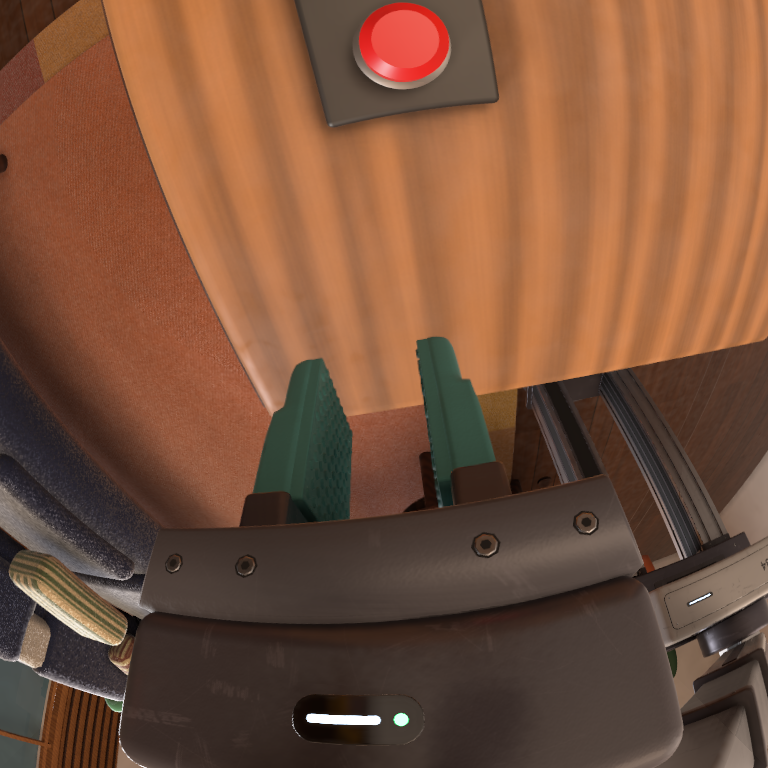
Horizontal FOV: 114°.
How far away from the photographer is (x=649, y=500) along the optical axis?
2187mm

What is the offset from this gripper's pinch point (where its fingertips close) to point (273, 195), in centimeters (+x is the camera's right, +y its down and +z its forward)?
(-7.0, -12.4, 8.9)

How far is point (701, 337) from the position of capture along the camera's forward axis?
0.976 feet

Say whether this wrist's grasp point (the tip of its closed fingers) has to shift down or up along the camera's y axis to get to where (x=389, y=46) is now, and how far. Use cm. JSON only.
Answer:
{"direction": "up", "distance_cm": 16.1}

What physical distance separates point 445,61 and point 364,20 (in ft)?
0.160

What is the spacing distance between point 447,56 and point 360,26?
0.049 metres

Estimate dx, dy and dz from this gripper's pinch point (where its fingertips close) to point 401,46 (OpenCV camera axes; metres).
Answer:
(0.009, -0.162, 0.001)

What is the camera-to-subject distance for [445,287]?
0.884 ft

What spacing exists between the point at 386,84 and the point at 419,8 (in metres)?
0.048

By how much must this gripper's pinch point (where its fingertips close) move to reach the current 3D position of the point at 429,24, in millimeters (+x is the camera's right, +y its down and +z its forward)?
(22, -172, -7)

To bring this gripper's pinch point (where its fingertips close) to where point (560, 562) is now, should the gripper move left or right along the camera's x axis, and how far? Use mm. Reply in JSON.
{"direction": "right", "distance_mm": 29}

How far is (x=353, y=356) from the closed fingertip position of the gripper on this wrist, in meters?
0.180

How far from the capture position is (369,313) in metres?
0.283

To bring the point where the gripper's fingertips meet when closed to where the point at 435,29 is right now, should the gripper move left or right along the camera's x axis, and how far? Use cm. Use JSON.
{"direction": "right", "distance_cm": 2.5}

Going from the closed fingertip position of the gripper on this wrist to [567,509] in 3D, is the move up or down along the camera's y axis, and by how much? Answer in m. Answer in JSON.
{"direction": "down", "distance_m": 0.019}

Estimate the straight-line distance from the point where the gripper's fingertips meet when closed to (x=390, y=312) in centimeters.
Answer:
16.1

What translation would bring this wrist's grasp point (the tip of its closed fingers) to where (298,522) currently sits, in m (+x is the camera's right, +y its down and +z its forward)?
(-0.019, 0.029, -0.048)

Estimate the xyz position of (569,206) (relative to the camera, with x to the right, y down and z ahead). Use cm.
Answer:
(12.8, -12.3, 22.6)

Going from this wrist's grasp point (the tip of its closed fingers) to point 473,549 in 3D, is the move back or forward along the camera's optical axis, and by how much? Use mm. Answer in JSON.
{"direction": "back", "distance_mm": 73}

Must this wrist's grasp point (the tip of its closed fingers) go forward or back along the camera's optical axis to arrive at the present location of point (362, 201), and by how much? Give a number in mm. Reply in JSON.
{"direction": "forward", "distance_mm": 95}
